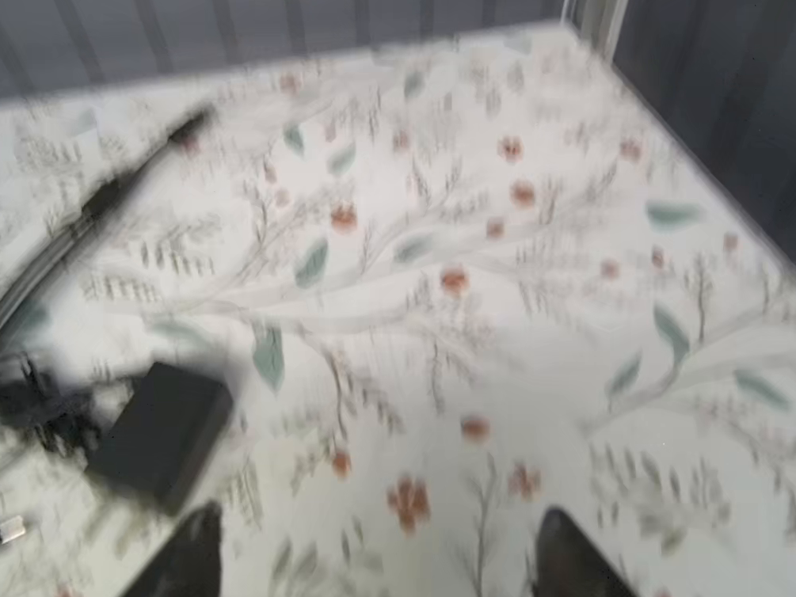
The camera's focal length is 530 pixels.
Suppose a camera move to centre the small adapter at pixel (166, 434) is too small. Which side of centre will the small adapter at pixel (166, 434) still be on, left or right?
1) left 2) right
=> 1)
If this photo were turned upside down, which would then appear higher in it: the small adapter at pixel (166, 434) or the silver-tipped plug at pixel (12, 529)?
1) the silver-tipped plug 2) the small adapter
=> 1)
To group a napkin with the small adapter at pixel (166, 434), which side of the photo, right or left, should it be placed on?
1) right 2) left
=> 2)
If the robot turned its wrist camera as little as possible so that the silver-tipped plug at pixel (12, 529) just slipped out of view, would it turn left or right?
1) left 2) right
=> 2)
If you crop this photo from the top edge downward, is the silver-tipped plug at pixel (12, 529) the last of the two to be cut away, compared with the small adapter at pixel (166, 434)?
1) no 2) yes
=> 2)
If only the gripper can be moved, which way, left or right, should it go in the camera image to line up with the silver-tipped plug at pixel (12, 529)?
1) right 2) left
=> 2)
